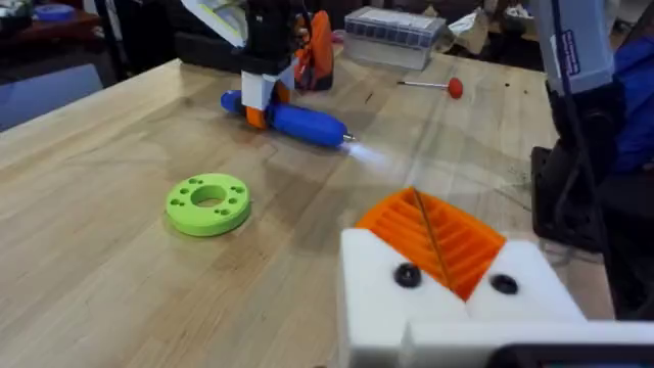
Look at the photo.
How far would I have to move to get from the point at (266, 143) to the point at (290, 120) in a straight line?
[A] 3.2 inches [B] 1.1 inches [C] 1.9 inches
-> C
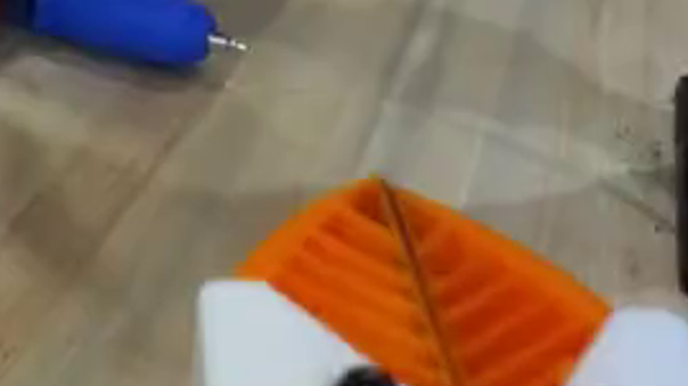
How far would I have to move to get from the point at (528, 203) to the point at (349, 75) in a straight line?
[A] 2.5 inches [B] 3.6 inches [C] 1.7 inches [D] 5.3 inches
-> D
